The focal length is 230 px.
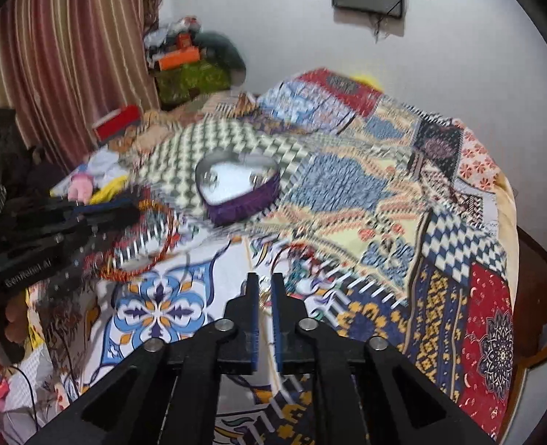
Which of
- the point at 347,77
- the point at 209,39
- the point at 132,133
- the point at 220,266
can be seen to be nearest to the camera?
the point at 220,266

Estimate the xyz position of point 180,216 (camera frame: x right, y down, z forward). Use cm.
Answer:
(-10.6, -0.7, 24.4)

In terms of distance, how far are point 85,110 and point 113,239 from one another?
1770 millimetres

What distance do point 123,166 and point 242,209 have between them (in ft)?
2.17

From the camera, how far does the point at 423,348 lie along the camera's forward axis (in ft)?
0.44

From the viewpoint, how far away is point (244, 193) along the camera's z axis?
22.1cm

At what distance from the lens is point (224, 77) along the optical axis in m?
1.47

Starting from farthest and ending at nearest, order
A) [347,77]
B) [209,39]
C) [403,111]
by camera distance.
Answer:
1. [209,39]
2. [347,77]
3. [403,111]

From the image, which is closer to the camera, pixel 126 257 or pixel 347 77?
pixel 126 257

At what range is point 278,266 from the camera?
0.569 ft

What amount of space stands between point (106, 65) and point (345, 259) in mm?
1968

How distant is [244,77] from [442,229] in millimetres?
1766

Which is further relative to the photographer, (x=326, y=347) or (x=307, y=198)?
(x=307, y=198)

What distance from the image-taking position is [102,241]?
0.379 feet

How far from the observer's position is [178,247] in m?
0.20

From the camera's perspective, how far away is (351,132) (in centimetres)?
48.8

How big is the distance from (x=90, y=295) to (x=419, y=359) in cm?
28.6

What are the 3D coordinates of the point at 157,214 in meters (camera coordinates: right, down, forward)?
(-0.134, -0.010, 0.237)

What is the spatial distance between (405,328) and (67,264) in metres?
0.23

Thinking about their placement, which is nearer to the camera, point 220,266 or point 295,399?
point 295,399

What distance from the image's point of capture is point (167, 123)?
0.84 m

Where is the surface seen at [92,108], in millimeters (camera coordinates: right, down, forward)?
(-1321, -856, 1108)

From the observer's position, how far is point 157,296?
14.6 cm
